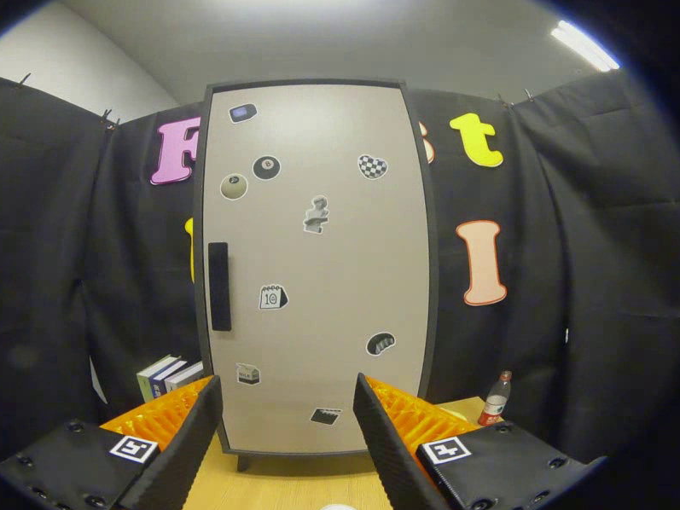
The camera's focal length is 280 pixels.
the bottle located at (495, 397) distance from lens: 0.605 meters.
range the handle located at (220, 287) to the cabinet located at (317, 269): 0.144 meters.
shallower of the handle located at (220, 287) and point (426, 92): The handle located at (220, 287).
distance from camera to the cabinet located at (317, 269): 0.403 meters.
